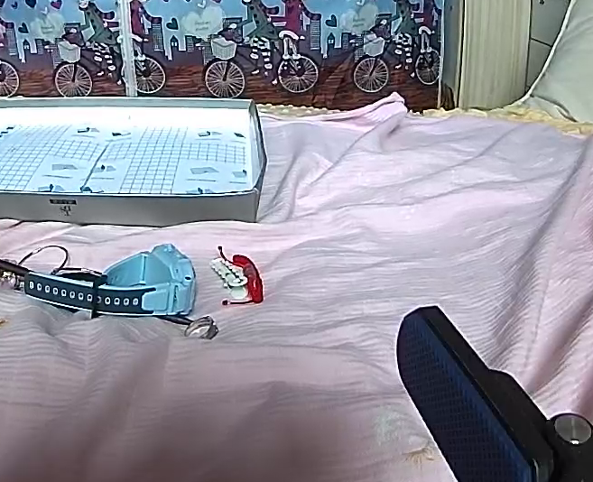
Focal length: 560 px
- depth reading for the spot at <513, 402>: 86 millimetres
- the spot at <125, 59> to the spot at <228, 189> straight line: 828 millimetres
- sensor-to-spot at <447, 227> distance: 463 millimetres
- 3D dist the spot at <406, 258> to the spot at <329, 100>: 949 millimetres
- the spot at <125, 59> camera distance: 1191 millimetres
